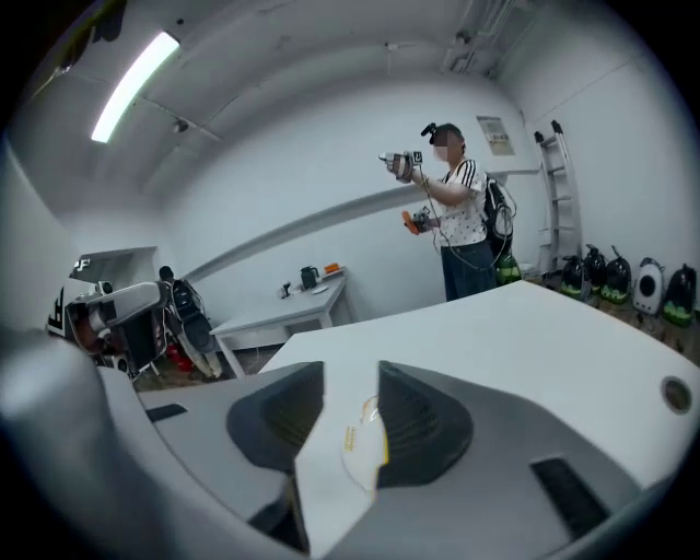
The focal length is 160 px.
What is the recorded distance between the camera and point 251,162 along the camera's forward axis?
1.537m

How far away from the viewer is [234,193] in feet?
5.344

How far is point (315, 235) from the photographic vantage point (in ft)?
5.620

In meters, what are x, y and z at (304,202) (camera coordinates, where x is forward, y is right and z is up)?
(1.594, -0.473, 0.782)

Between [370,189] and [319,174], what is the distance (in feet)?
1.781

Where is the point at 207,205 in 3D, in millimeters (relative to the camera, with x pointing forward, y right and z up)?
(1690, -1907, 977)

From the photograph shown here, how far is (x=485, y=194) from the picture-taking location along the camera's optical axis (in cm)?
66.5

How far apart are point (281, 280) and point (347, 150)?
159.4cm

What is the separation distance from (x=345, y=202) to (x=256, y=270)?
1307 mm

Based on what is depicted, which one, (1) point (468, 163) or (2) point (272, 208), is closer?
(1) point (468, 163)

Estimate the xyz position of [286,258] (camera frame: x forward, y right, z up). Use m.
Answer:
(1.792, -0.726, 0.222)

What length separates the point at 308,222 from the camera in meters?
1.691

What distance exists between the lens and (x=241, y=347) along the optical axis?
207.9cm

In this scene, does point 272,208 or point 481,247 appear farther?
point 272,208

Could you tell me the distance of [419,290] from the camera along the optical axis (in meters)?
1.728

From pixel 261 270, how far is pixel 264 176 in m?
1.094

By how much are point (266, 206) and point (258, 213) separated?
128 mm

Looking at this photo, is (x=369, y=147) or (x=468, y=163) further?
(x=369, y=147)

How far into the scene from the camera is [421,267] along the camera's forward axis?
167.4 centimetres

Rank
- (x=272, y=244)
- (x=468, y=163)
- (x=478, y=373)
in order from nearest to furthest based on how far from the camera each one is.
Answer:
(x=478, y=373)
(x=468, y=163)
(x=272, y=244)

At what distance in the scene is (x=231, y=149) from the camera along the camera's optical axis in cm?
151.1

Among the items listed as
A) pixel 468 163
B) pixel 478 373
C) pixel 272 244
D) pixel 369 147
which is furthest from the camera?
pixel 272 244

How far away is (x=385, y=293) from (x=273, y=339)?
153.2 centimetres
